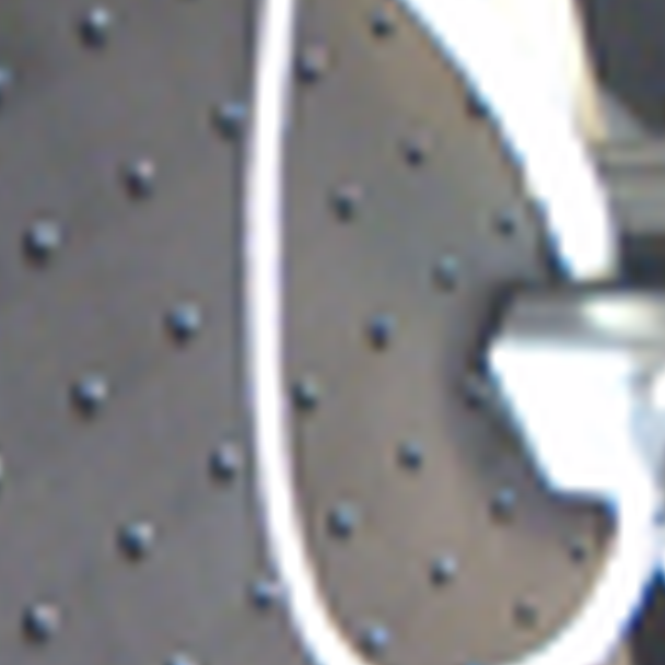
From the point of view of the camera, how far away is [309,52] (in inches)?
11.04

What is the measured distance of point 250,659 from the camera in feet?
0.882

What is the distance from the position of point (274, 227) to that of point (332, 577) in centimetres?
6.4

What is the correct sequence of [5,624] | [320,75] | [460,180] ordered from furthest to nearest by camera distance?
[460,180], [320,75], [5,624]

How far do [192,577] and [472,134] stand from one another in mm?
116

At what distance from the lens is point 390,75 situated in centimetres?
29.6

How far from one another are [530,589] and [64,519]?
144 mm

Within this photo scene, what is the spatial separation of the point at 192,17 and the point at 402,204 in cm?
6.8

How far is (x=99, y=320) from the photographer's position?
0.243 meters

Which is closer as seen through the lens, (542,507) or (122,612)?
(122,612)

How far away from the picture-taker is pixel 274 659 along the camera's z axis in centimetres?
27.3

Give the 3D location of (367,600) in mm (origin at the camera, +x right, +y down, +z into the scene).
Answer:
(8, 48, 292)

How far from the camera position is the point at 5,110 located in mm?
228

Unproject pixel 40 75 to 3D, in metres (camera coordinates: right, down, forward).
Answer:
(-0.056, -0.037, 0.234)

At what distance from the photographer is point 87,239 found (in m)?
0.241

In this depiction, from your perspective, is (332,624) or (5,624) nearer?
(5,624)

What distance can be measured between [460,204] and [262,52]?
2.79 inches

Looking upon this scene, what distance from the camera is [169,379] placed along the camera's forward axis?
0.833ft

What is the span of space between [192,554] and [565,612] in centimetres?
12.9

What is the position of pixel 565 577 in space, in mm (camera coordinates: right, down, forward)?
(66, 52, 343)

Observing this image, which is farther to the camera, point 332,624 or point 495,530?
point 495,530

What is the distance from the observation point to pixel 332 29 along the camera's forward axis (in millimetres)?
284

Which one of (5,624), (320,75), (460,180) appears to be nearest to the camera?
(5,624)
